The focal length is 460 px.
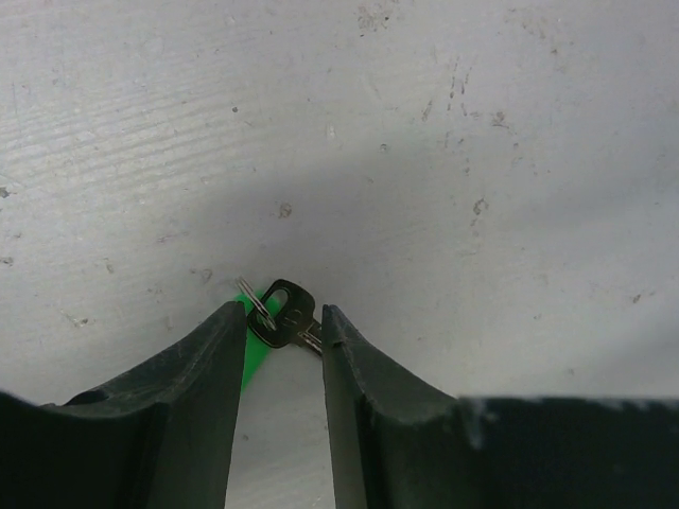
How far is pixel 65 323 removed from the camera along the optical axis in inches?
5.92

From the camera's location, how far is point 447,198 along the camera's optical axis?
183mm

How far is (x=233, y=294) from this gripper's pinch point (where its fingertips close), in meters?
0.027

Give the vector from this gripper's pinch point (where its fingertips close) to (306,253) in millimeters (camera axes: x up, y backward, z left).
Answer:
(19, -22, -6)

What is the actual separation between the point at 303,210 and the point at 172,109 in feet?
0.187

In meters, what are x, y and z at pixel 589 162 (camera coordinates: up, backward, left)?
(0.038, -0.198, -0.102)

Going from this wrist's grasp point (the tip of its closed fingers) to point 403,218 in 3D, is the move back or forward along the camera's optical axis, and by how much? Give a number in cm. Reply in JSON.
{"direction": "forward", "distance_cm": 3.1}

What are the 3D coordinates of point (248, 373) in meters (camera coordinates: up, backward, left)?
(-0.045, -0.170, 0.034)

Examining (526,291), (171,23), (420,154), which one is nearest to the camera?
(171,23)

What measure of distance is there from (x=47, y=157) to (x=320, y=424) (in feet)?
0.456

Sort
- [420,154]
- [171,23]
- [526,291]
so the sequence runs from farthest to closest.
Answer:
[526,291], [420,154], [171,23]

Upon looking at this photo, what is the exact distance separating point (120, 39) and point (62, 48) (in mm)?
18

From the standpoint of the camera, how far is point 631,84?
198 millimetres

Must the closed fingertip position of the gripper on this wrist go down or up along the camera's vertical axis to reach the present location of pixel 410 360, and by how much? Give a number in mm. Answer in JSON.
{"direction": "down", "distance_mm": 24}

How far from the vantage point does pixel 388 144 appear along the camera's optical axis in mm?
173

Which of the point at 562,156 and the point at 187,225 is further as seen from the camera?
the point at 562,156

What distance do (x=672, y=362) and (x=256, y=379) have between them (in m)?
0.193

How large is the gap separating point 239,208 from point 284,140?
0.029 meters

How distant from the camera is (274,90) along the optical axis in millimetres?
159

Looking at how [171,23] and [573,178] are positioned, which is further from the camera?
[573,178]

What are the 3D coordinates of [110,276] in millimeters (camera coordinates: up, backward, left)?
(-8, -152, 79)

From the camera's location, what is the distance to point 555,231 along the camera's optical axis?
0.649 feet

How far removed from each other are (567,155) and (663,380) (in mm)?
119

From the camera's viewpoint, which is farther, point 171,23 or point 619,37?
point 619,37

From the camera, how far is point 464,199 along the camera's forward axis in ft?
0.606

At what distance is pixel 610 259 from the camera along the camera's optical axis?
0.680 ft

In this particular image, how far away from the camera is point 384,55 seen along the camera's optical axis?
0.553 feet
